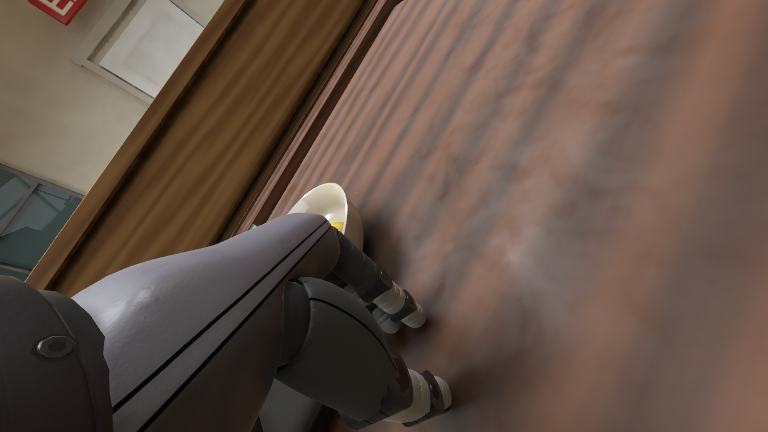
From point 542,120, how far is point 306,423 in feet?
0.838

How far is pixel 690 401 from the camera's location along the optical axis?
9.0cm

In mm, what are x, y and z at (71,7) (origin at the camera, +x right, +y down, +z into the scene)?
(-3226, -2153, 2856)

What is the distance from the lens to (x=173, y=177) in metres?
0.865

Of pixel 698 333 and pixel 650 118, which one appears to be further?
pixel 650 118

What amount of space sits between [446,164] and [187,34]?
15.345 feet

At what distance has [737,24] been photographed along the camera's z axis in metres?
0.130

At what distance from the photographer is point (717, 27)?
0.135 m

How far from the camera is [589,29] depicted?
19.1cm

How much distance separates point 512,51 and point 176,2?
189.41 inches

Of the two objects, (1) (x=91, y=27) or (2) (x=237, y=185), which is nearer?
(2) (x=237, y=185)

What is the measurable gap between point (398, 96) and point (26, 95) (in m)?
4.705

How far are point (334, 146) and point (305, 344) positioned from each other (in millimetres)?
407

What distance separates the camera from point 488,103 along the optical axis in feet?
0.752

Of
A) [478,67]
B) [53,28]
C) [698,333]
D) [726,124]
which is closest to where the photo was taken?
[698,333]

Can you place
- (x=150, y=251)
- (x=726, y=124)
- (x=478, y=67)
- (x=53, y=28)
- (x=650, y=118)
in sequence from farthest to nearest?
1. (x=53, y=28)
2. (x=150, y=251)
3. (x=478, y=67)
4. (x=650, y=118)
5. (x=726, y=124)

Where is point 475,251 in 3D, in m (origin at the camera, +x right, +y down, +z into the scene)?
(0.057, 0.022, 0.173)

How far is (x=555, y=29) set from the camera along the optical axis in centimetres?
21.4

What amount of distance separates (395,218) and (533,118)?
0.420 ft

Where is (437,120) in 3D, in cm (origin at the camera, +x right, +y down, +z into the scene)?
(5.2, -9.3, 27.1)

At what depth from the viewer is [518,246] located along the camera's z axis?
0.155 meters

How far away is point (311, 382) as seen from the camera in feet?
0.240

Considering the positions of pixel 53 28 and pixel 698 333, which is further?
pixel 53 28
